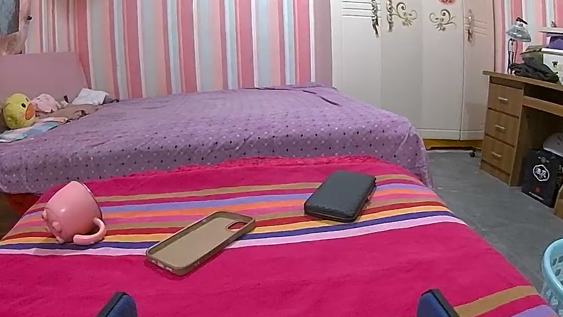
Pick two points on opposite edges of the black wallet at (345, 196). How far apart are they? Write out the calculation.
True size ≈ 8.6 cm
Edge pixels: (314, 191), (369, 200)
Apparent size = √((369 − 314)² + (200 − 191)²) = 56 px
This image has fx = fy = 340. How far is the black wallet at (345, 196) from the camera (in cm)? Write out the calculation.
Distance from the camera = focal length × true size ÷ apparent size = 340 × 8.6 ÷ 56 = 52.2 cm
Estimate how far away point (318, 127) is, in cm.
122.1
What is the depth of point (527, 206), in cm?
163.8
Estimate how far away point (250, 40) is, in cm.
287.2
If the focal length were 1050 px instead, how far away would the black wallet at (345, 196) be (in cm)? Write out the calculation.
Distance from the camera = focal length × true size ÷ apparent size = 1050 × 8.6 ÷ 56 = 161.2 cm
